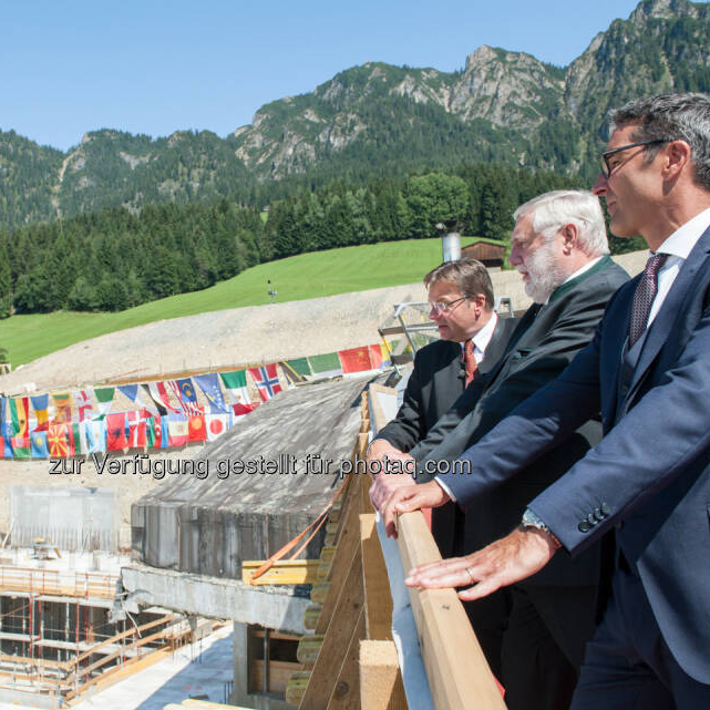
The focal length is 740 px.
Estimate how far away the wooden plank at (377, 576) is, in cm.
209.0
